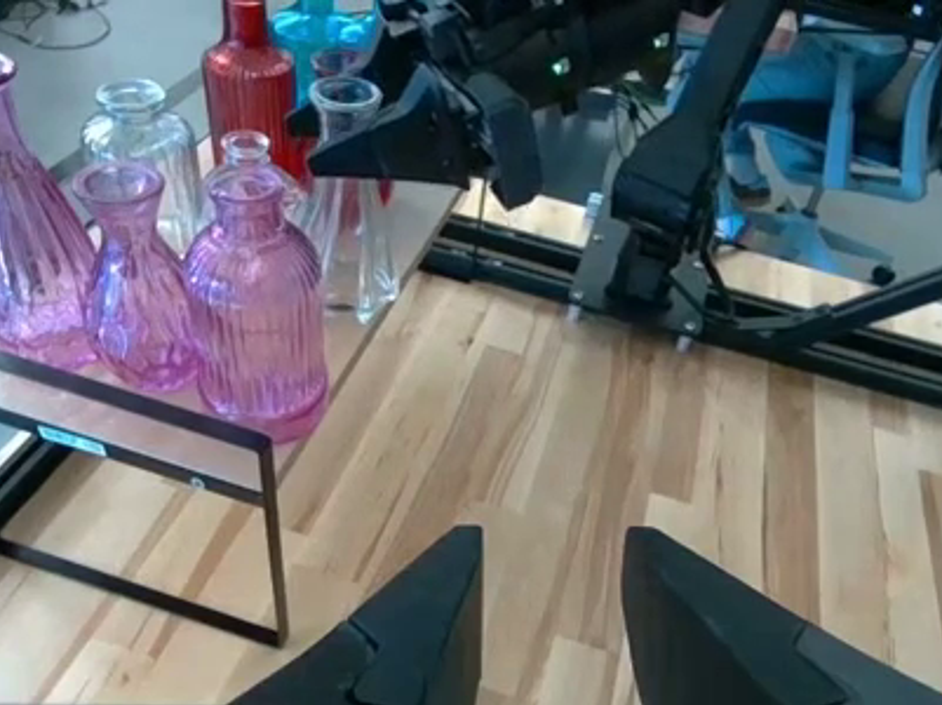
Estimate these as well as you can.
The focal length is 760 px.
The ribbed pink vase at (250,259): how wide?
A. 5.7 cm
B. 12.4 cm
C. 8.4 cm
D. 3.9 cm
A.

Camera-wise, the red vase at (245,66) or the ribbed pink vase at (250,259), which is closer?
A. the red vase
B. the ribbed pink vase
B.

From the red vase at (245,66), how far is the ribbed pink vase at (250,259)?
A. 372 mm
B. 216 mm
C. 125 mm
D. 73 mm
B.

